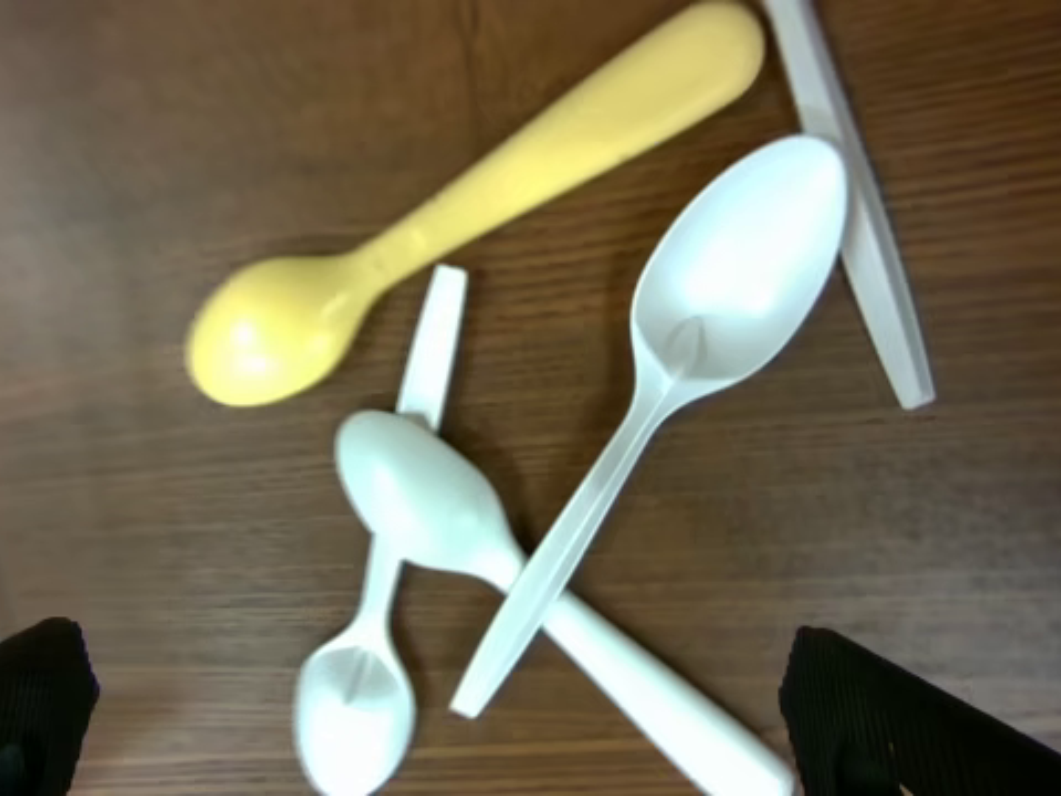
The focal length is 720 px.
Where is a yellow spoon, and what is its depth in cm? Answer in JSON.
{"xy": [277, 321], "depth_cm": 17.9}
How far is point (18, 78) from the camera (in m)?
0.19
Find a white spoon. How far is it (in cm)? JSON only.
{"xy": [734, 277], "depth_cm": 16.4}
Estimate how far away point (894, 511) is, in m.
0.18
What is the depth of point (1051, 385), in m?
0.17
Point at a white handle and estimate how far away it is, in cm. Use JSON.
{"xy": [723, 759], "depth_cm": 19.3}
